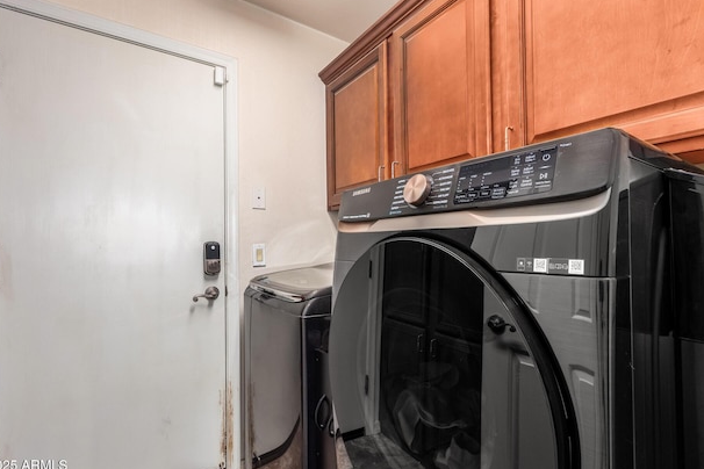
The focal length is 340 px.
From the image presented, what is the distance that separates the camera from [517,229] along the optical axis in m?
0.52

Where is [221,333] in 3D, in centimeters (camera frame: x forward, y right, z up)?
(169, -65, -50)

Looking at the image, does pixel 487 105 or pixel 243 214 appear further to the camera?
pixel 243 214

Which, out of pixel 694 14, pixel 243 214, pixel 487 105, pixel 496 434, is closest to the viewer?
pixel 496 434

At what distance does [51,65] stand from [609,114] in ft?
6.44

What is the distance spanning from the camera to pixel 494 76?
1132 millimetres

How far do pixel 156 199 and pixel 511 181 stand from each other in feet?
5.05

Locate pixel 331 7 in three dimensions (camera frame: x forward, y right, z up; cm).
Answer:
(183, -11, 121)

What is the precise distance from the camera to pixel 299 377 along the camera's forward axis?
1.10 metres

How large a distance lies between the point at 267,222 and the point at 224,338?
25.0 inches

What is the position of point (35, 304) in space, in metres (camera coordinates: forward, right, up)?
(1.33, -1.23, -0.27)

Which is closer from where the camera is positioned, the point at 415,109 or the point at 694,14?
the point at 694,14

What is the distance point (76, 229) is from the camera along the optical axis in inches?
55.3

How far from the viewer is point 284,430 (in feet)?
3.91

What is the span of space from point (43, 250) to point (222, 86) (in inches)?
41.8

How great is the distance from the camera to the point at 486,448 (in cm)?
55

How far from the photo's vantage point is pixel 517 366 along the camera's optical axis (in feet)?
1.64

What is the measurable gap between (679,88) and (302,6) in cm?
170

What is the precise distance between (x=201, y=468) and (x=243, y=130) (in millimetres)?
1678

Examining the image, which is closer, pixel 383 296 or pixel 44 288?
pixel 383 296

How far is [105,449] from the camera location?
4.66 feet

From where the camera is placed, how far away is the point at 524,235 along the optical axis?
0.52 metres

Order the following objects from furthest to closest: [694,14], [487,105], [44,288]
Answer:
1. [44,288]
2. [487,105]
3. [694,14]
